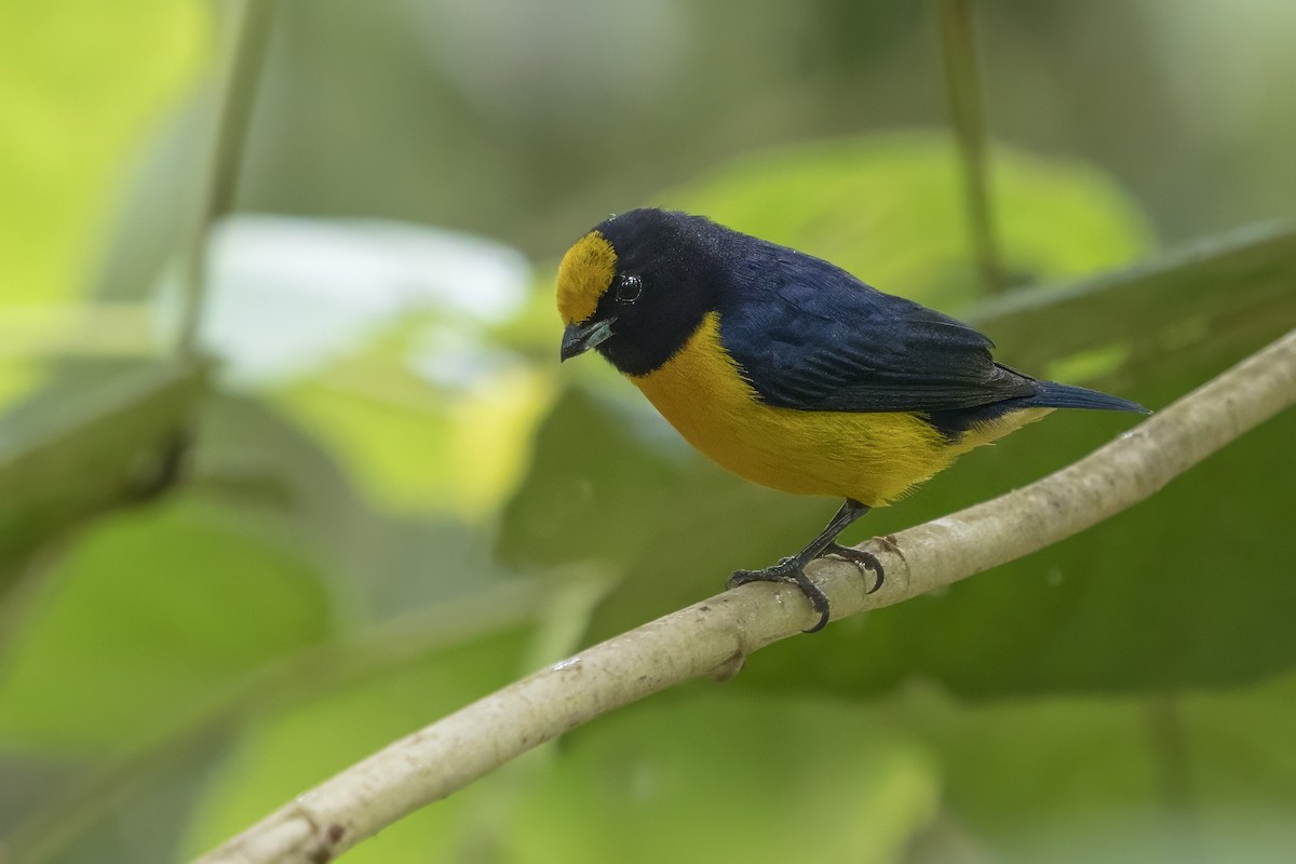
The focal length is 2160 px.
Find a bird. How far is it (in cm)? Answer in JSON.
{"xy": [791, 368], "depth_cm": 34.5}
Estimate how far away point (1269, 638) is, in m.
0.374
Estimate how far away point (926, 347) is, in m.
0.341
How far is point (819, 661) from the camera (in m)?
0.370
